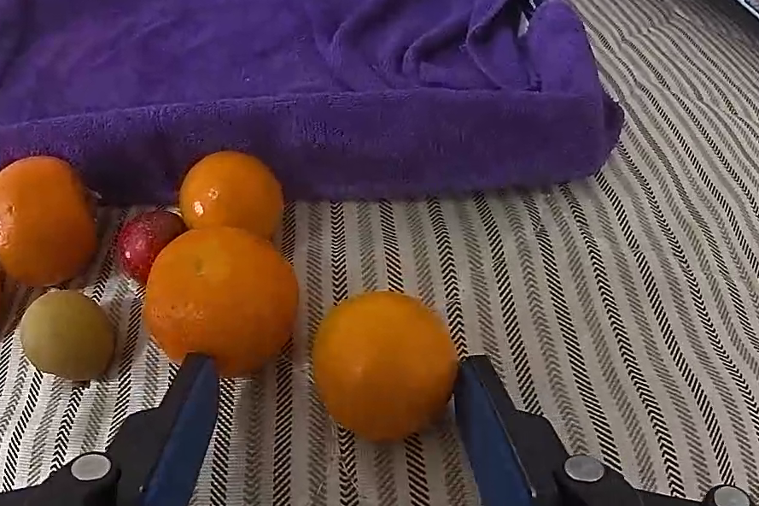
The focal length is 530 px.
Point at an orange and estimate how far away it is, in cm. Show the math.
Position in the image: (220, 291)
Endpoints: (149, 278), (294, 320)
Span in pixels = √((294 - 149)² + (320 - 278)²) = 151 px
Actual span ≈ 3.8 cm
Depth = focal length × actual span / span in pixels = 530 × 3.8 / 151 = 13.3 cm
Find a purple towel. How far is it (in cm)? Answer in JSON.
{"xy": [371, 56], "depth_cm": 21.8}
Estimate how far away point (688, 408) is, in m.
0.112
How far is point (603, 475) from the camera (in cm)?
6.8
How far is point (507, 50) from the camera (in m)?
0.204
